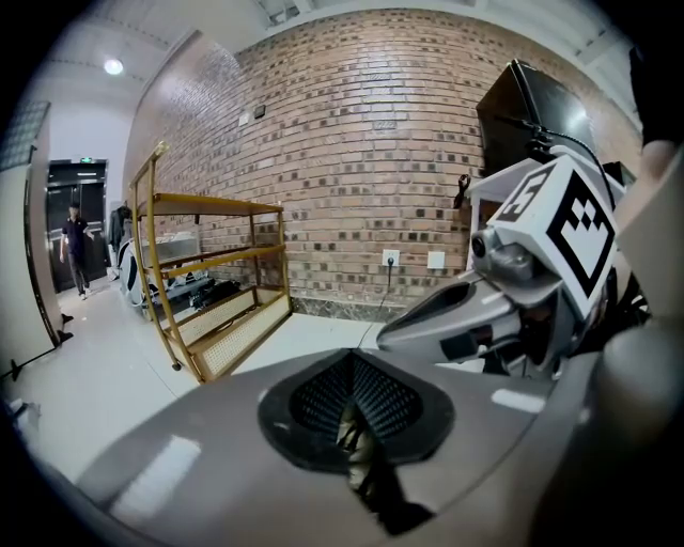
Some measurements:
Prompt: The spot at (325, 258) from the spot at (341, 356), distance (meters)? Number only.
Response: 0.849

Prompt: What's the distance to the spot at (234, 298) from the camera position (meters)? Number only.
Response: 0.850

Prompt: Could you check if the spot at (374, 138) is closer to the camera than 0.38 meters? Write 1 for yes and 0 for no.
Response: 0

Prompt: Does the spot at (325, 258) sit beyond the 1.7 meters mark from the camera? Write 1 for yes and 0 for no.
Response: 0

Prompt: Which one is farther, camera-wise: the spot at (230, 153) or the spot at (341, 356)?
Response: spot at (230, 153)

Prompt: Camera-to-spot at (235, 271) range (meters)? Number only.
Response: 1.113

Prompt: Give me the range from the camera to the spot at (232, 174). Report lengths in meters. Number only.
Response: 0.923

